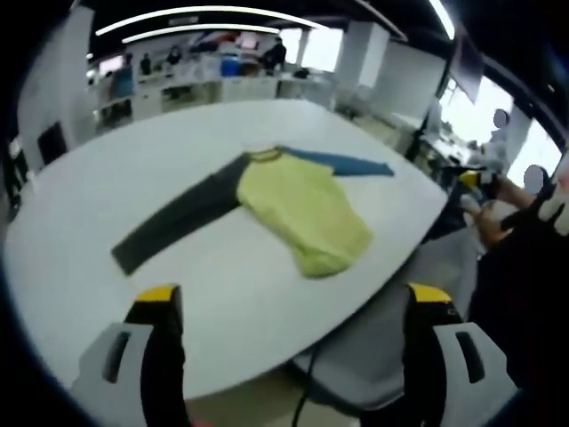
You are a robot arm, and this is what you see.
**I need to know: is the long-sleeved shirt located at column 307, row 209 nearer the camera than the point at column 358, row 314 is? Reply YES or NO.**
NO

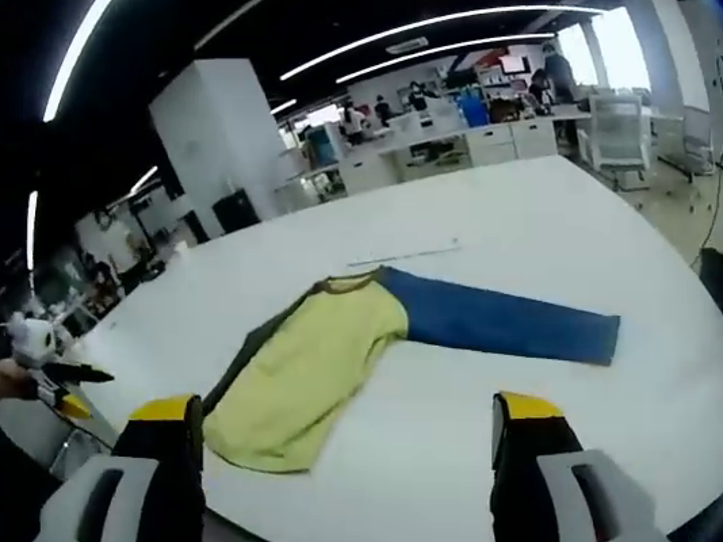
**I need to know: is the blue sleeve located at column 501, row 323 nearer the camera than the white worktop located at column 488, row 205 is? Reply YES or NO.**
YES

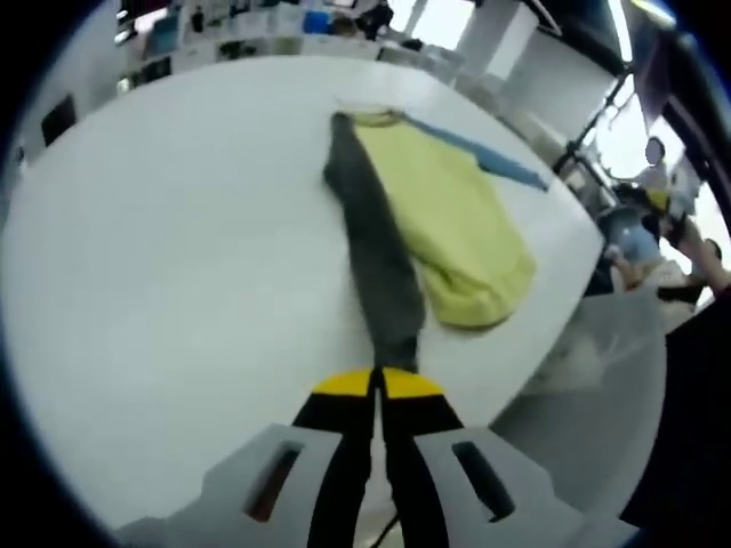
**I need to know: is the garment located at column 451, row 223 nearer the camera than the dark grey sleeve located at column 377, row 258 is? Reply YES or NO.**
NO

